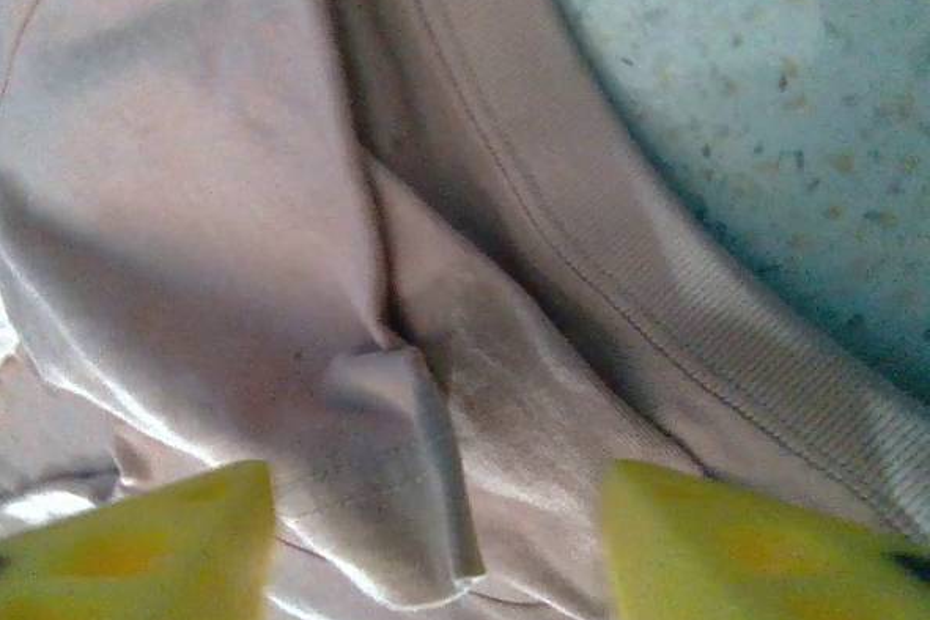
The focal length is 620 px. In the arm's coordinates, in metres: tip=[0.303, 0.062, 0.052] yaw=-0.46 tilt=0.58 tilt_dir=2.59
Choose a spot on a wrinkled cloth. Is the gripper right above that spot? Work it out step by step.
Wrinkled cloth: at (455, 323)
Going straight down, the gripper lands at: (528, 387)
Gap right in the image ≈ -0.015 m
Gap up in the image ≈ 0.010 m
Image right, in the arm's axes = (cos(yaw), sin(yaw)) = (cos(-0.46), sin(-0.46)) = (0.896, -0.444)
Image up, in the arm's axes = (-sin(yaw), cos(yaw)) = (0.444, 0.896)
Move = gap right * image right + gap up * image up = -0.015 * (0.896, -0.444) + 0.010 * (0.444, 0.896) = (-0.009, 0.016) m
Target = tip + move = (0.303, 0.062) + (-0.009, 0.016) = (0.294, 0.078) m
Distance to move = sqrt((-0.009)^2 + 0.016^2) = 0.018 m
Lined up (within 0.02 m)? 0.018 < 0.02, so yes
